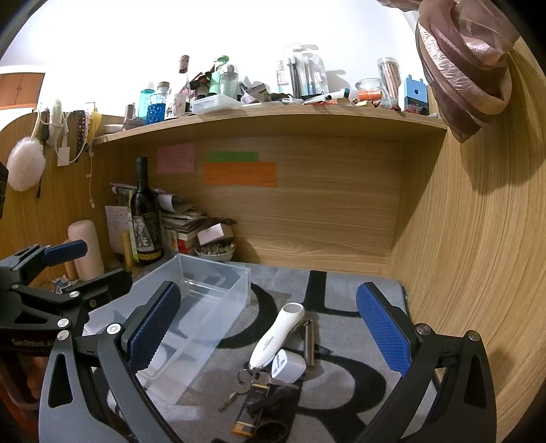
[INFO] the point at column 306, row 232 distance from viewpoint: 54.5 cm
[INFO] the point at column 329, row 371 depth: 23.2 cm
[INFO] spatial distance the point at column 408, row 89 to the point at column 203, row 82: 47.1 cm
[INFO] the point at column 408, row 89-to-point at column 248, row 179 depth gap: 28.9 cm
